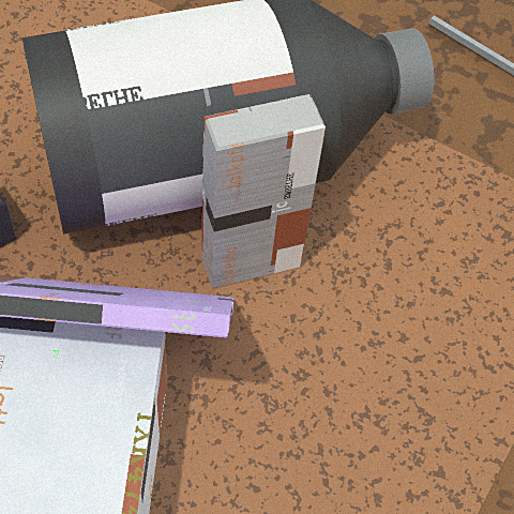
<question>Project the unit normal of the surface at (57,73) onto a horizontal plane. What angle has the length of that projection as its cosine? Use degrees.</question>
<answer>85</answer>
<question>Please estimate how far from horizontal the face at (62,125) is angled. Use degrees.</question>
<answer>34</answer>
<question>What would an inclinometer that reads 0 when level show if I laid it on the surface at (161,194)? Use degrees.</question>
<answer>88</answer>
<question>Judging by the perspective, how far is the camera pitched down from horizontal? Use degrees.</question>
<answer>58</answer>
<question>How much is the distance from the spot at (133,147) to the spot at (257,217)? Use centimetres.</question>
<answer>4.7</answer>
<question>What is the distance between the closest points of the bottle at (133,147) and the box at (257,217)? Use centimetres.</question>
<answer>0.5</answer>
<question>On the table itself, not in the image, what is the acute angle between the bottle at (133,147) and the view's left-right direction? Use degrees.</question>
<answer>16</answer>
